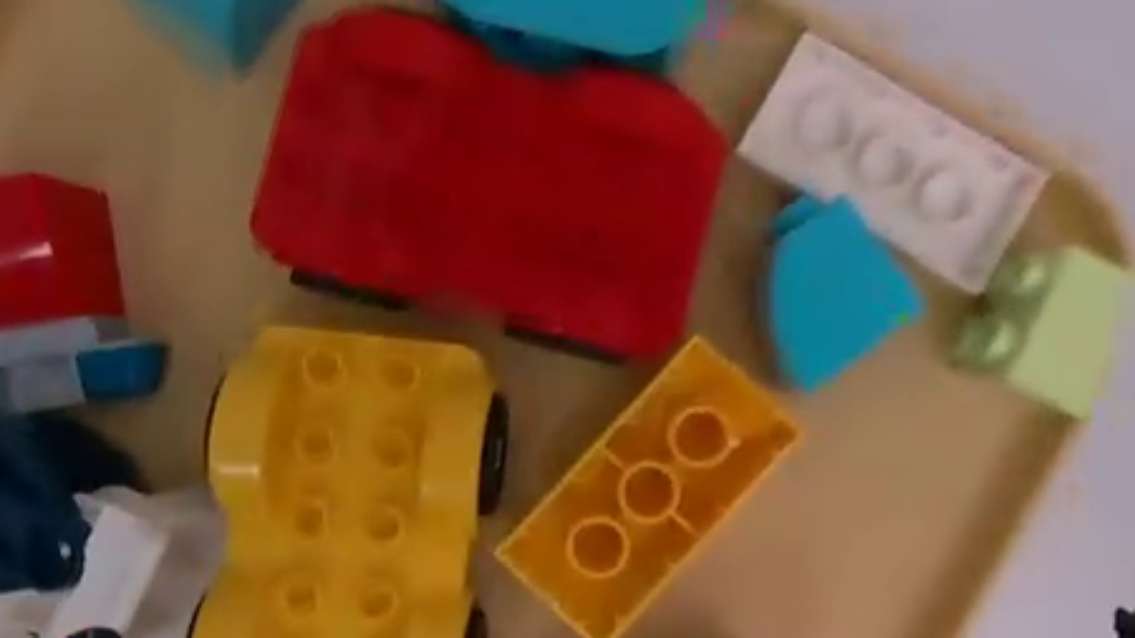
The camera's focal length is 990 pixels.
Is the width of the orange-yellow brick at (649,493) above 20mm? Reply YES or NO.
YES.
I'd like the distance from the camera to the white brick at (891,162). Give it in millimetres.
The white brick at (891,162) sits about 227mm away.
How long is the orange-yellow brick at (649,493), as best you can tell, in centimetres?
Best guess, 7cm.
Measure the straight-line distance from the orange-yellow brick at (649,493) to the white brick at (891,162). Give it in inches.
About 4in apart.
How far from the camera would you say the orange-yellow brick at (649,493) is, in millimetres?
The orange-yellow brick at (649,493) sits about 215mm away.
